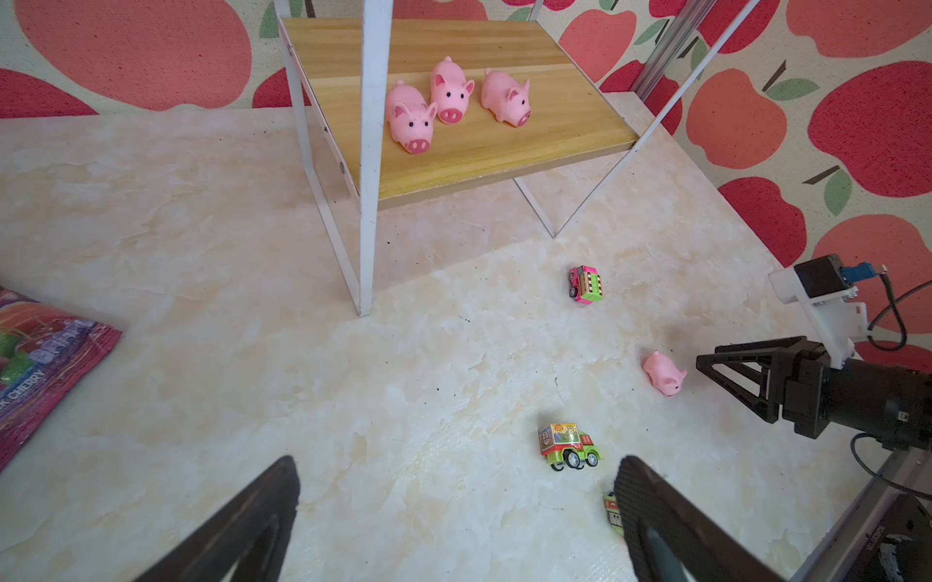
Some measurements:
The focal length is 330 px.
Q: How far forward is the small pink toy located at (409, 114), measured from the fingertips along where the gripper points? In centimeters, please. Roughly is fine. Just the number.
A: 19
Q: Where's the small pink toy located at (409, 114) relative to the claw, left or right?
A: left
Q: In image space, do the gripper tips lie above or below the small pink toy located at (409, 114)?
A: below
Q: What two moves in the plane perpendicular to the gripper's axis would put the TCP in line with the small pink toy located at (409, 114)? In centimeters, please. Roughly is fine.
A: 3 left and 8 up
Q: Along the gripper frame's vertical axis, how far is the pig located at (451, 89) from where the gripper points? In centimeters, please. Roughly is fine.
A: 10 up
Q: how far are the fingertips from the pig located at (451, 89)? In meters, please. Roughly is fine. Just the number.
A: 0.25
